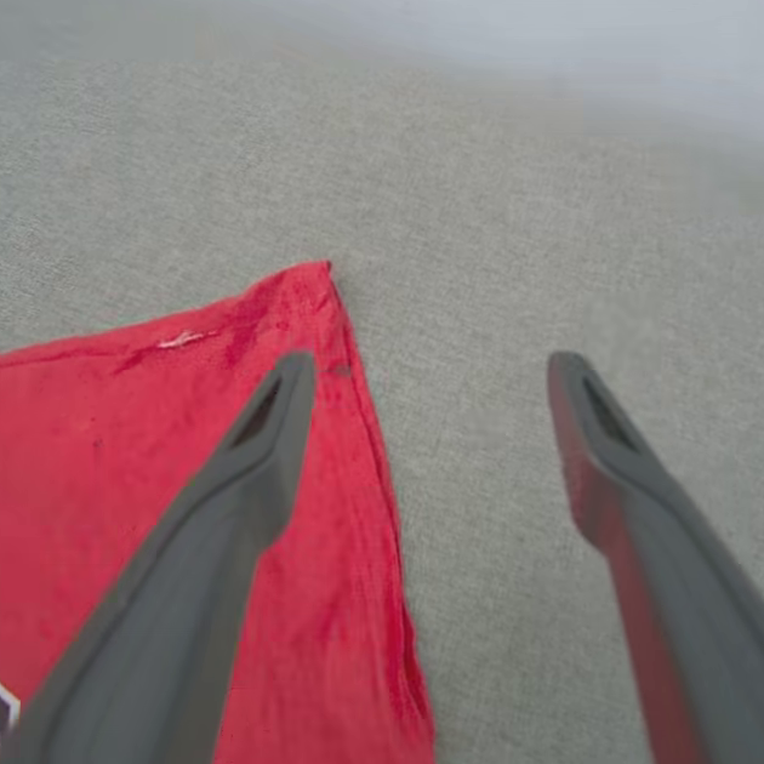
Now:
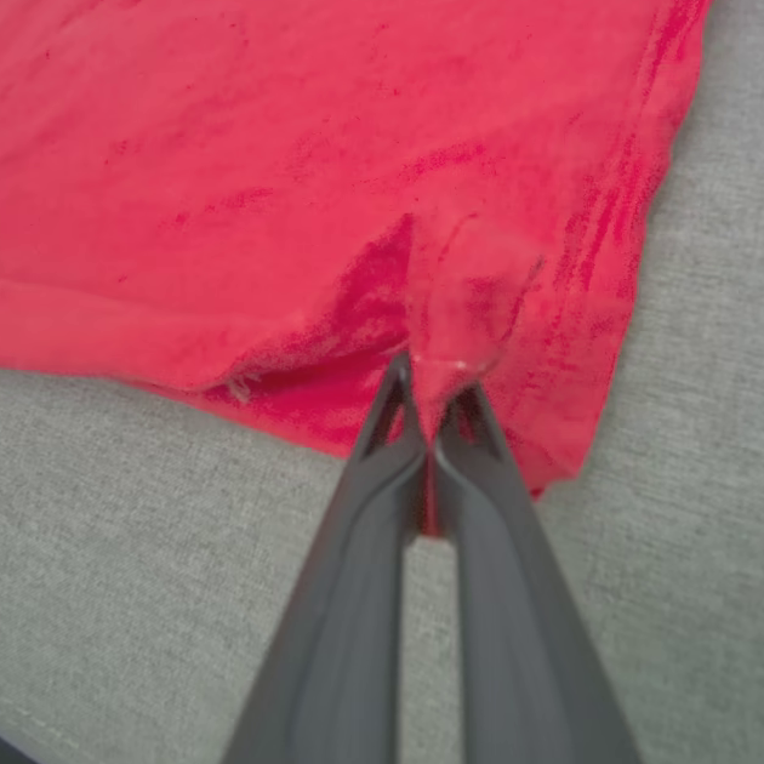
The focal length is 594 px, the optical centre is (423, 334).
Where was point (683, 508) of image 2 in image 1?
out of view
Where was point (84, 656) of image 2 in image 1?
out of view
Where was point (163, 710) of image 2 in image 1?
out of view
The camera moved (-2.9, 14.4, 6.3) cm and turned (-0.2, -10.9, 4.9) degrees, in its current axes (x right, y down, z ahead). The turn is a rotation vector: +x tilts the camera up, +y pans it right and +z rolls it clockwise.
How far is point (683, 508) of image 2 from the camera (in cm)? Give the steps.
Same point in image 1: out of view, so can't triangulate
Depth ~ 13.6 cm
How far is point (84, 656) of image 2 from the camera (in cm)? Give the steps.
Same point in image 1: out of view, so can't triangulate
Depth ~ 15.9 cm
